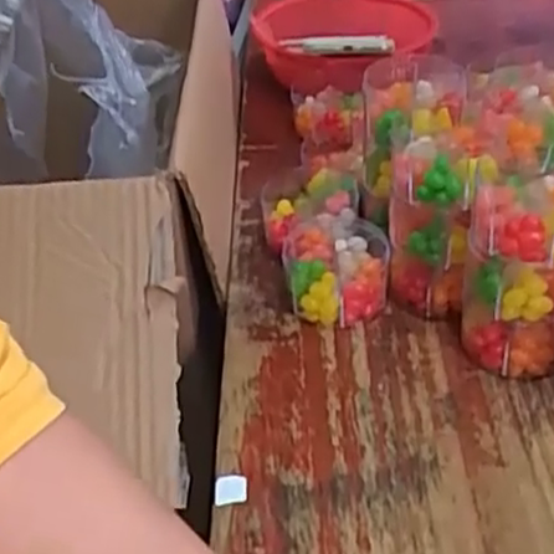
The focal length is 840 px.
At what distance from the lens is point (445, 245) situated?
1.624 ft

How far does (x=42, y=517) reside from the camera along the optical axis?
0.280 metres

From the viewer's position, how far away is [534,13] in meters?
0.858

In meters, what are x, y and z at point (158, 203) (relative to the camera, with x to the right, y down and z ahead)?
(-0.066, -0.042, 0.477)

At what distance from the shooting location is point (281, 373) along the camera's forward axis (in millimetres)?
498

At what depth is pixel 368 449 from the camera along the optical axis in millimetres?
449

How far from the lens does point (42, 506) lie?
28.1cm

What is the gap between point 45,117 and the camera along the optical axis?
678mm

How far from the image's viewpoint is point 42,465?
0.963ft

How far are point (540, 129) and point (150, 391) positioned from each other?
10.47 inches

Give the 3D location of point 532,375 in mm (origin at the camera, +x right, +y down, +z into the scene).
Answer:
(145, 56, 475)

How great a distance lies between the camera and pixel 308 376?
0.496 meters

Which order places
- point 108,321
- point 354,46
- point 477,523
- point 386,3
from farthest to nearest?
point 386,3
point 354,46
point 108,321
point 477,523

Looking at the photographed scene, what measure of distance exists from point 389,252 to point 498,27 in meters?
0.473

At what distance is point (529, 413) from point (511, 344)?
0.126 ft

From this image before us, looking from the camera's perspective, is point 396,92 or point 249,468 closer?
point 249,468

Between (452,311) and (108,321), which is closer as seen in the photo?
(108,321)

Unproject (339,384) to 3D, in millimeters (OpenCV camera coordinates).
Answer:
(36, 62, 487)

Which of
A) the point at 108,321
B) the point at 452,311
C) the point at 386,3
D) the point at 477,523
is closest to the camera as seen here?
the point at 477,523

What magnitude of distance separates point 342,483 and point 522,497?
90 millimetres

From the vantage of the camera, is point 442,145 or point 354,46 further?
point 354,46

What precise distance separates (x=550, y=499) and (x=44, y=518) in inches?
9.85

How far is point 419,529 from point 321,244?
210 millimetres
